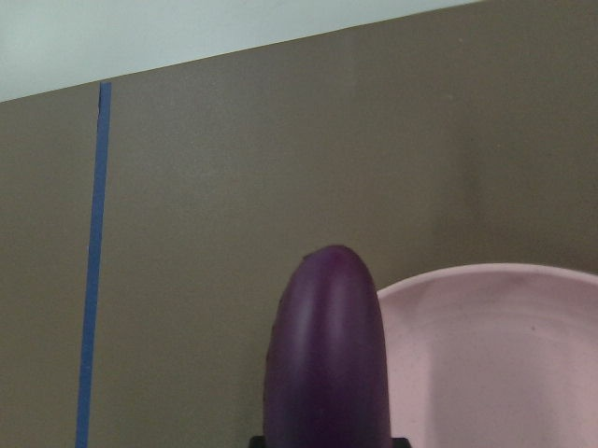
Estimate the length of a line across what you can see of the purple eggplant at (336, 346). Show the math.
Physical size: about 4.0 cm
Edges: (269, 346), (384, 346)
Size in the image = 384 - 269 = 115 px
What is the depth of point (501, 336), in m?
0.184
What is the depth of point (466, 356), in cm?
18.9
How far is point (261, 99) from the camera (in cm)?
25.3
